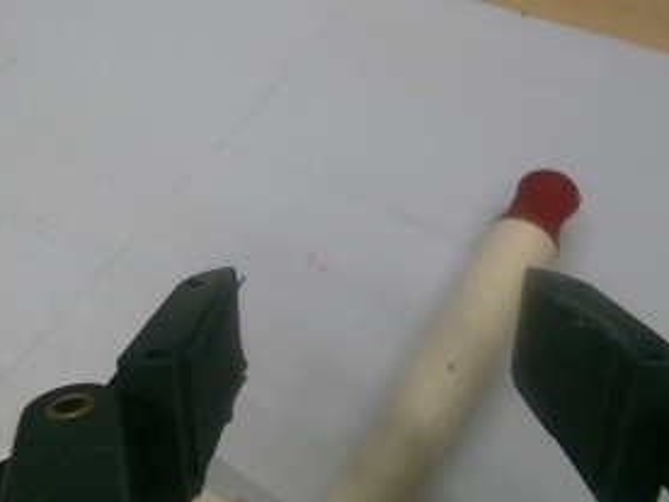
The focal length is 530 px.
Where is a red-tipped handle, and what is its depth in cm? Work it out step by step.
Pixel: (546, 202)
Edge pixels: (516, 188), (567, 217)
Apparent size = √((567 − 516)² + (217 − 188)²) = 59 px
Actual size ≈ 2.0 cm
Depth = focal length × actual size ÷ apparent size = 530 × 2.0 ÷ 59 = 18.0 cm
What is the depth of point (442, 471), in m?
0.15
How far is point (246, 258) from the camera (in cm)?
18.5
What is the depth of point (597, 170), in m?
0.21
